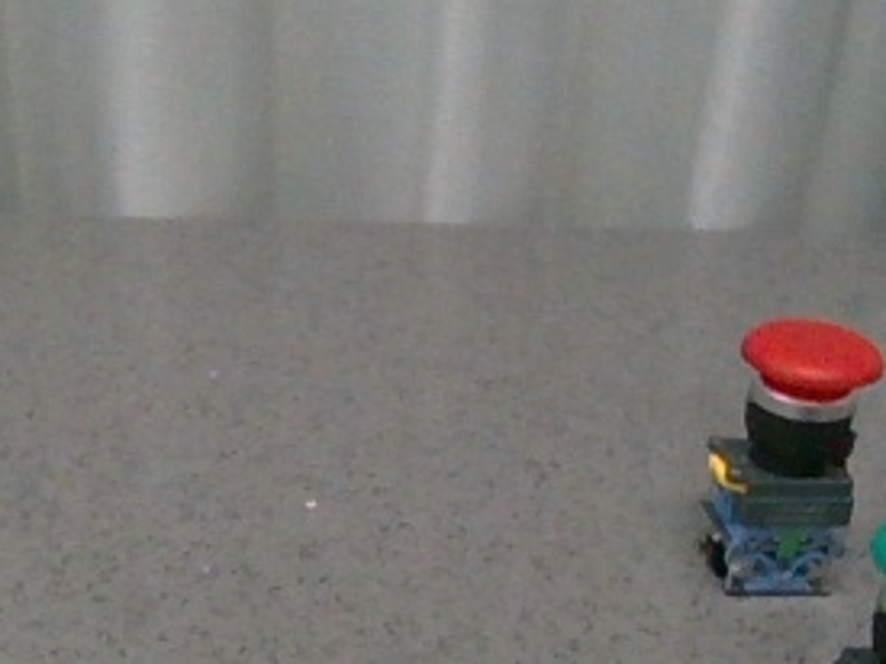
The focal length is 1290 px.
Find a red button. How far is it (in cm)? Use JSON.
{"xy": [813, 359], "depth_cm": 35.4}
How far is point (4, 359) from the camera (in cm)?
53.0
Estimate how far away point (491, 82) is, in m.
0.648
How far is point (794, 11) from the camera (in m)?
0.627
